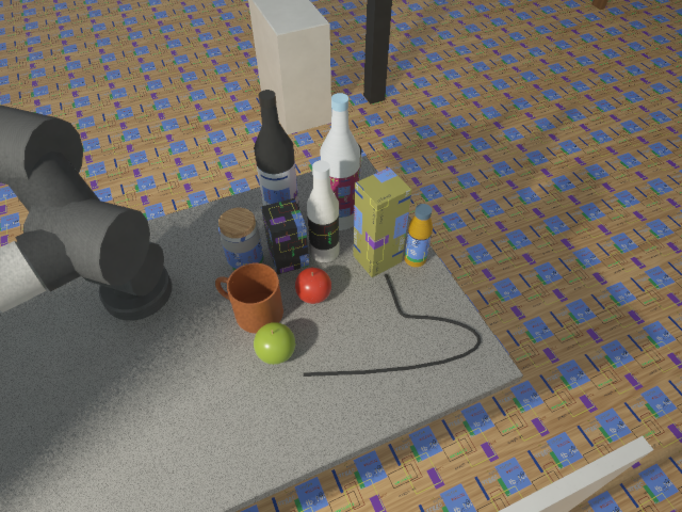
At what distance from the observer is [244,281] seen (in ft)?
3.160

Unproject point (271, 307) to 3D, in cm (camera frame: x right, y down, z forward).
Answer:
(-12.2, 9.1, 91.3)

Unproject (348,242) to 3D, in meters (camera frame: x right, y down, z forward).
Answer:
(0.017, -0.028, 1.092)

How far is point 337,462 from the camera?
2.709 ft

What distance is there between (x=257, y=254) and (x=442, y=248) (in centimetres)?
101.2

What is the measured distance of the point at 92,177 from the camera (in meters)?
2.109

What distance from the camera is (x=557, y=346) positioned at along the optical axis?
162.4cm

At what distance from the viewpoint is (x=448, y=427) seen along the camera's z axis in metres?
1.465

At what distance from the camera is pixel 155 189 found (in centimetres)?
206.6

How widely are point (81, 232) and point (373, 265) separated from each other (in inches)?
21.29

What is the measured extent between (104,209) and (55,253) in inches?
2.90

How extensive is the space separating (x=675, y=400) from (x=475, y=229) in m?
0.812

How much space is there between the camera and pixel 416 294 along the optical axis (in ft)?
3.311

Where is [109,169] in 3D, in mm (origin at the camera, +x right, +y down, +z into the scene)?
(-952, -357, 2141)

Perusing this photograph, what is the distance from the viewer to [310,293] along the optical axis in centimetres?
95.3

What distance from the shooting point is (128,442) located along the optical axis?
0.833 metres

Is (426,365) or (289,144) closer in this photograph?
(426,365)

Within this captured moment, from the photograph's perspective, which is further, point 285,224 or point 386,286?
point 386,286

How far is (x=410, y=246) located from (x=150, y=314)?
0.509m

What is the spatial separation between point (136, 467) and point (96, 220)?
42.1 centimetres

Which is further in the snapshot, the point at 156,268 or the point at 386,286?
the point at 386,286
